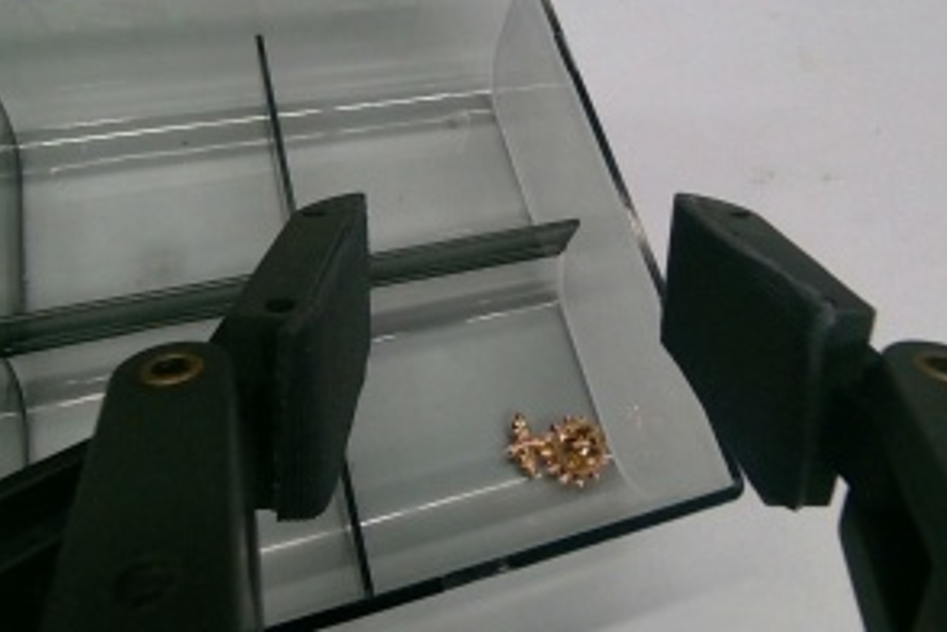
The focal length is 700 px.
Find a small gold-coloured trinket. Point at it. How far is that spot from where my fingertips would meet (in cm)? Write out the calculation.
Where the fingertips would meet: at (537, 285), depth ≈ 11.2 cm
Small gold-coloured trinket: at (562, 449), depth ≈ 15.3 cm
Ahead = object depth − fingertip depth = 15.3 − 11.2 = 4.1 cm
Right of the fingertips ≈ 0.9 cm
Down from the fingertips ≈ 3.8 cm
Total distance = √(ahead² + right² + down²) = √(4.1² + 0.9² + 3.8²) = 5.7 cm
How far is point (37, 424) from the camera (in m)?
0.136
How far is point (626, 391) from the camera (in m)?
0.145
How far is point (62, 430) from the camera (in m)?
0.137
